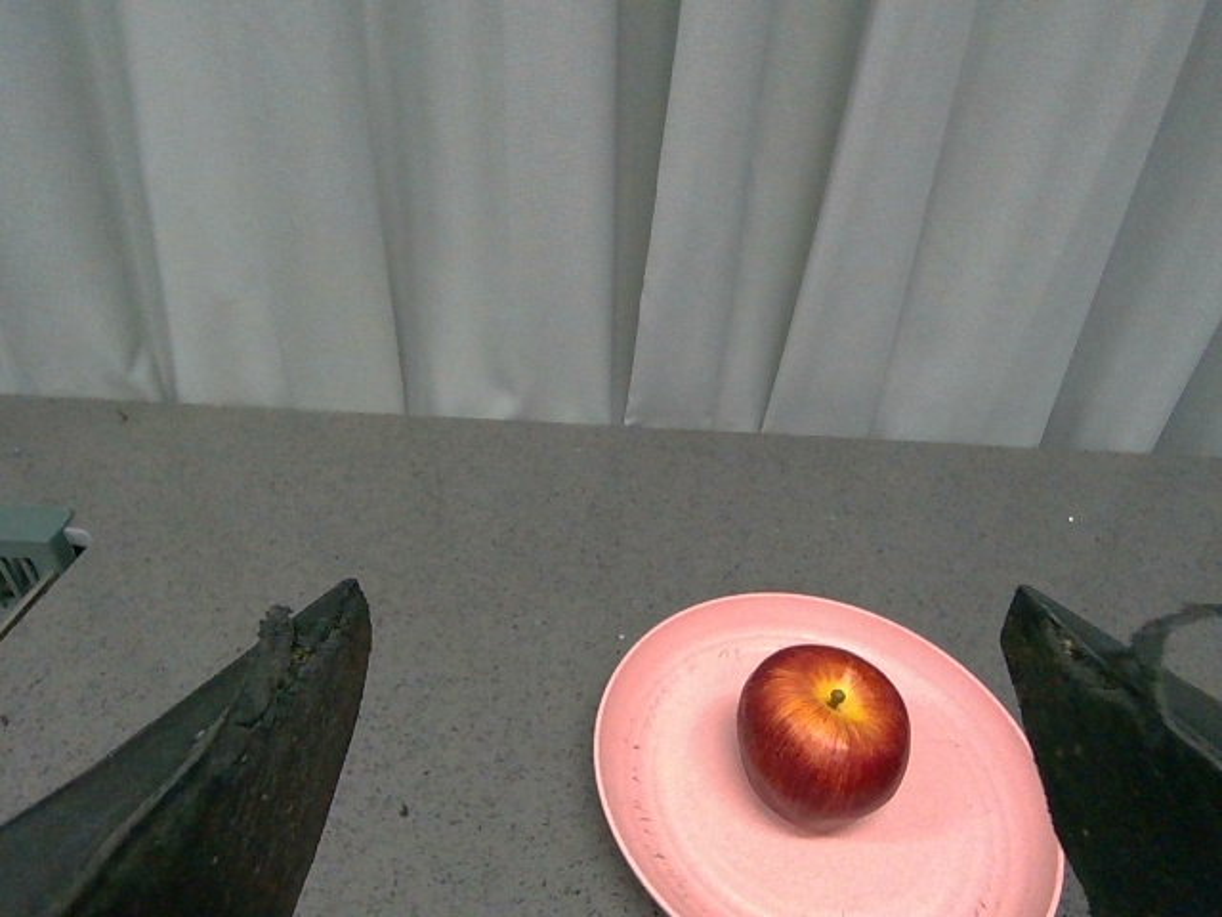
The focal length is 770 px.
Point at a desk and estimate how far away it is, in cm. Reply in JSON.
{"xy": [457, 556], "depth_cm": 53.0}
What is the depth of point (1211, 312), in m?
0.642
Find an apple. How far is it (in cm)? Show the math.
Position in the image: (821, 732)
Edges: (824, 646), (824, 831)
Apparent span = 831 − 646 = 185 px
Real span ≈ 8.3 cm
Depth = focal length × real span ÷ apparent span = 770 × 8.3 ÷ 185 = 34.5 cm
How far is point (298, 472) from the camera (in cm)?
60.0
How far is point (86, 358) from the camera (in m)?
0.659
